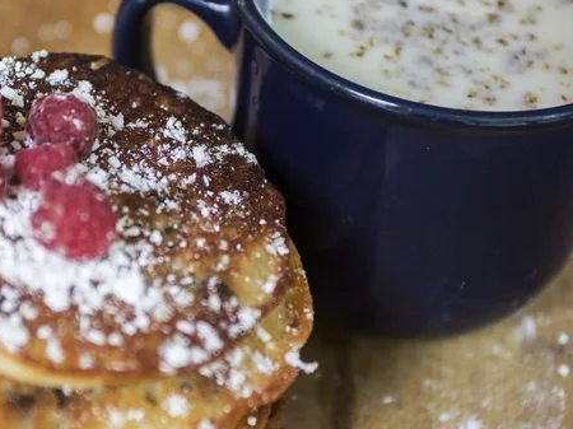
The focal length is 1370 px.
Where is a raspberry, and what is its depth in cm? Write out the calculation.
Position in the image: (74, 218)
Edges: (46, 182), (102, 255)
Apparent size = √((102 − 46)² + (255 − 182)²) = 92 px
Actual size ≈ 1.8 cm
Depth = focal length × actual size / apparent size = 1370 × 1.8 / 92 = 26.8 cm
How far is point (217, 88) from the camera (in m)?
0.420
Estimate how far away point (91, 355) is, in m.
0.258
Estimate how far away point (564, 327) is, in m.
0.353
